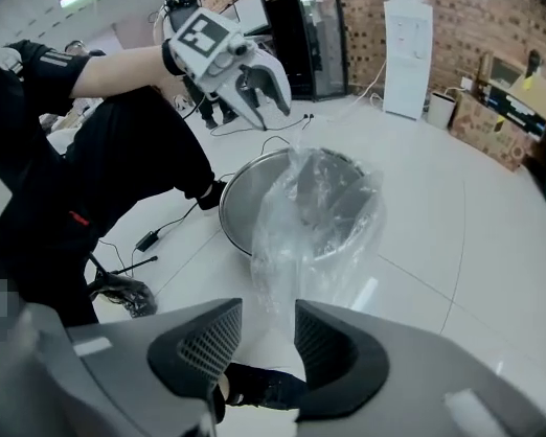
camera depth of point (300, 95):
141 cm
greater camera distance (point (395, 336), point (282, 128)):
point (282, 128)
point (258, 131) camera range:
114 cm
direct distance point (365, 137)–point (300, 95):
104 cm
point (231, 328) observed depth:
9 cm
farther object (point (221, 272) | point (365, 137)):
point (365, 137)
